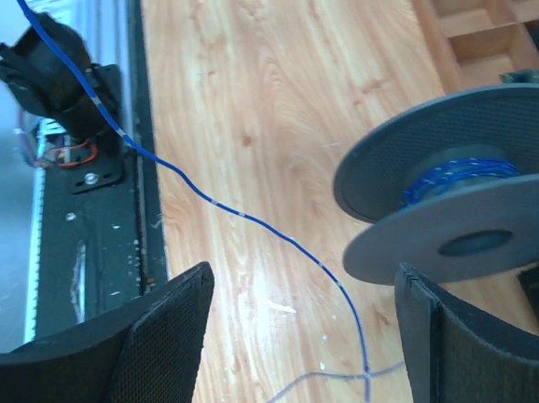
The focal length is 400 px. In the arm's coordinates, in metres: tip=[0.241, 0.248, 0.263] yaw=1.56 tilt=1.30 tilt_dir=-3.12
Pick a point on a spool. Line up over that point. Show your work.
Spool: at (451, 176)
Where the gripper would land: (340, 354)
Gap right in the image ≈ 0.087 m
Gap up in the image ≈ 0.102 m
Image right, in the arm's axes = (cos(yaw), sin(yaw)) = (cos(1.56), sin(1.56)) = (0.011, 1.000)
Image up, in the arm's axes = (-sin(yaw), cos(yaw)) = (-1.000, 0.011)
Move = gap right × image right + gap up × image up = 0.087 × (0.011, 1.000) + 0.102 × (-1.000, 0.011) = (-0.101, 0.088) m
Goal = tip + move = (0.241, 0.248) + (-0.101, 0.088) = (0.140, 0.336) m
Distance to move = √((-0.101)² + 0.088²) = 0.134 m
Lined up before moving (within 0.02 m)? 0.134 ≥ 0.02, so no
